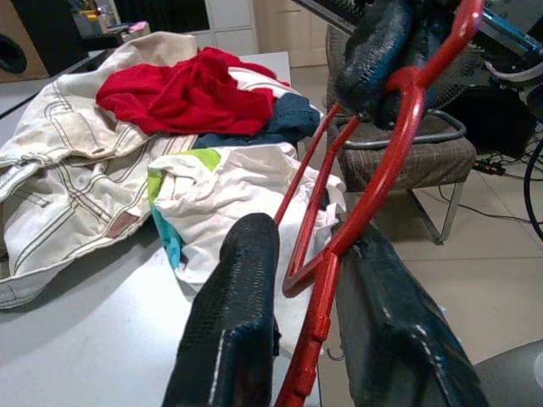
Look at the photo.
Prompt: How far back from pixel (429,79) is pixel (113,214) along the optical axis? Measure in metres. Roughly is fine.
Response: 0.33

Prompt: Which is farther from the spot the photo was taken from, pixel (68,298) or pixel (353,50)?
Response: pixel (68,298)

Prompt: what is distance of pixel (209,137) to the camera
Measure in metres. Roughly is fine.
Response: 0.48

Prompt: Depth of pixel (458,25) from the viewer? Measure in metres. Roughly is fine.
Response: 0.07

